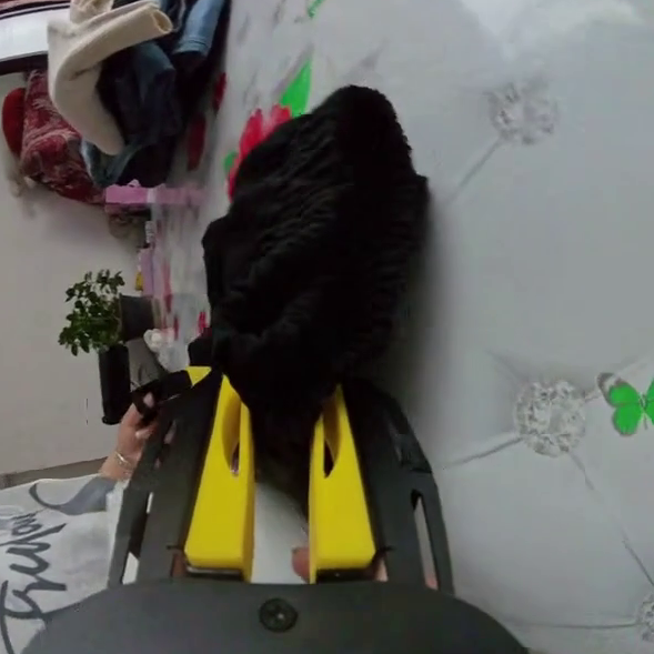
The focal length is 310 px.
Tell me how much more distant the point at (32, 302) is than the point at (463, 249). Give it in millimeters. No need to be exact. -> 1073 mm.
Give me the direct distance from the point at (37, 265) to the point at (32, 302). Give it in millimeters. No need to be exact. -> 208 mm.
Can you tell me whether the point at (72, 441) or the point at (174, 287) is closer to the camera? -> The point at (174, 287).
